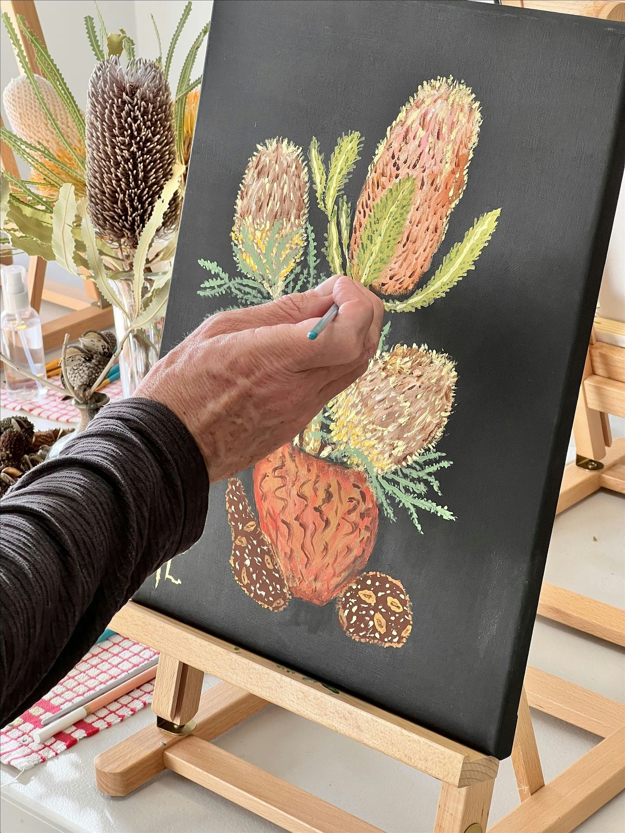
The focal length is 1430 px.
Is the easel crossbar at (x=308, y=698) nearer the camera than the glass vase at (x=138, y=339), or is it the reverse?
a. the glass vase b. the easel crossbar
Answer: b. the easel crossbar
